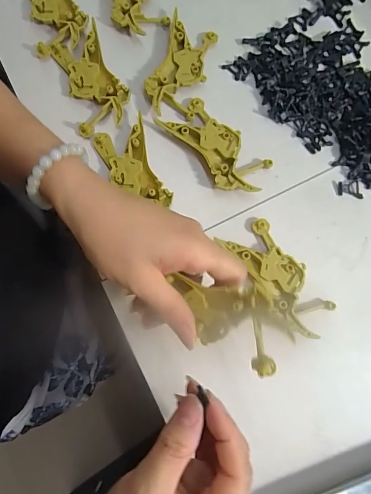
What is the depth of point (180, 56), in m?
0.32
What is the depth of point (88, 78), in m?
0.31
